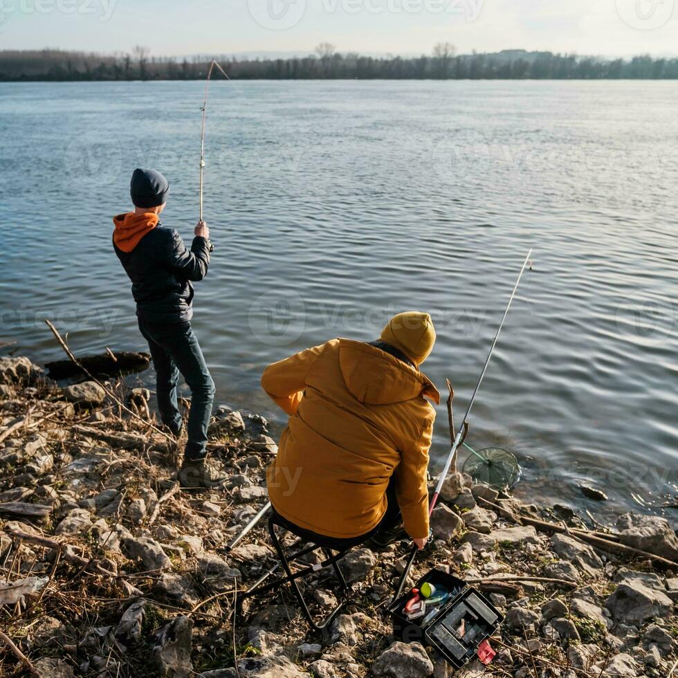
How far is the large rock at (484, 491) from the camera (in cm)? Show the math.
Endpoints: (471, 488), (498, 496)
Actual size ~ 21.6 cm
Apparent size = sqrt((498 - 471)**2 + (496 - 488)**2) = 28 px
Focal length ~ 630 px
Distance from the camera = focal length * actual size / apparent size = 630 * 21.6 / 28 = 486.0 cm
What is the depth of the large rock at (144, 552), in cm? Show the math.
Endpoints: (126, 538), (168, 568)
Actual size ~ 28.7 cm
Apparent size = sqrt((168 - 126)**2 + (568 - 538)**2) = 52 px
Distance from the camera = focal length * actual size / apparent size = 630 * 28.7 / 52 = 347.7 cm
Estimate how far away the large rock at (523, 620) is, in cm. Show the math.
Endpoints: (505, 618), (540, 618)
Actual size ~ 18.4 cm
Apparent size = 540 - 505 = 35 px
Distance from the camera = focal length * actual size / apparent size = 630 * 18.4 / 35 = 331.2 cm
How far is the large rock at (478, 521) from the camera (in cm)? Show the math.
Endpoints: (461, 514), (493, 524)
Actual size ~ 23.5 cm
Apparent size = sqrt((493 - 461)**2 + (524 - 514)**2) = 34 px
Distance from the camera = focal length * actual size / apparent size = 630 * 23.5 / 34 = 435.4 cm
